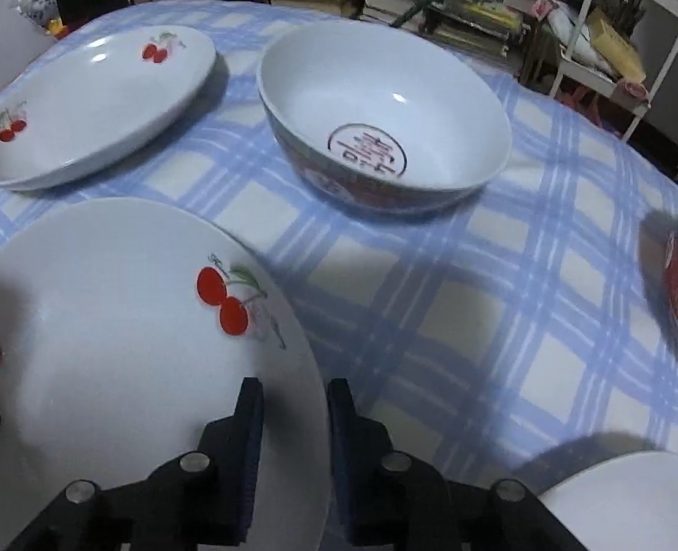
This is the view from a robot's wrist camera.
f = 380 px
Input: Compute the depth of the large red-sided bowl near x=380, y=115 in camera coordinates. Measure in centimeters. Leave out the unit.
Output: 19.2
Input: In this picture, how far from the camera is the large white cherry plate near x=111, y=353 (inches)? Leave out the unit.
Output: 5.3
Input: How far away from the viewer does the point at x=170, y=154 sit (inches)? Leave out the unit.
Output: 7.0
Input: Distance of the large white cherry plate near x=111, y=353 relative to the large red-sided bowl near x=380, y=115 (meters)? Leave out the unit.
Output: 0.177
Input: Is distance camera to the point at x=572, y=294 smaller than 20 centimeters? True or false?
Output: True.
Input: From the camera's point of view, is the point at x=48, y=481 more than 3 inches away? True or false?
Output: True.
